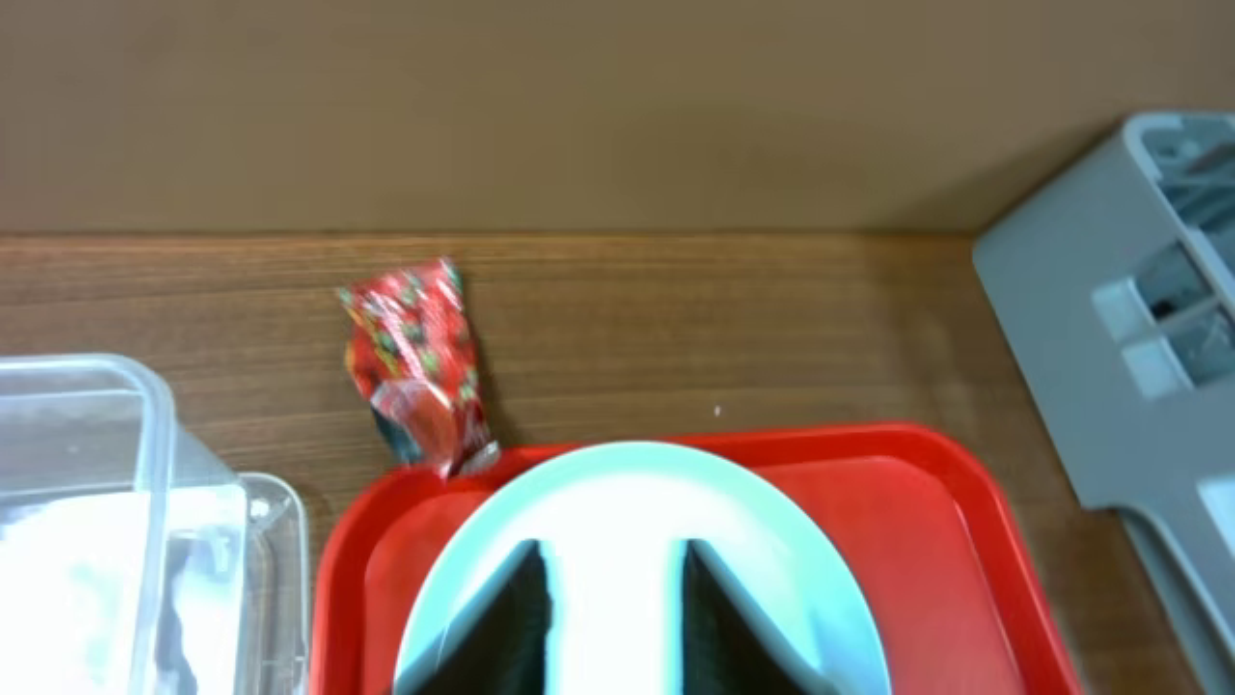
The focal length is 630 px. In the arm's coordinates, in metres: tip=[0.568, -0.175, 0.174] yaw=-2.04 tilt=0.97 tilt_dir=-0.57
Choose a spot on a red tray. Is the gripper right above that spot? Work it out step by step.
Red tray: at (884, 481)
Going straight down, the gripper lands at: (552, 645)
Gap right in the picture ~ 0.156 m
Gap up in the picture ~ 0.073 m
Picture right, in the arm's axes = (cos(yaw), sin(yaw)) = (cos(-2.04), sin(-2.04)) = (-0.452, -0.892)
Picture up, in the arm's axes = (-sin(yaw), cos(yaw)) = (0.892, -0.452)
Move = gap right * picture right + gap up * picture up = 0.156 * (-0.452, -0.892) + 0.073 * (0.892, -0.452) = (-0.005, -0.172) m
New position = tip + move = (0.568, -0.175) + (-0.005, -0.172) = (0.563, -0.347) m
Length of the move = sqrt((-0.005)**2 + (-0.172)**2) = 0.172 m
Lined up (within 0.02 m)? 0.172 >= 0.02, so no
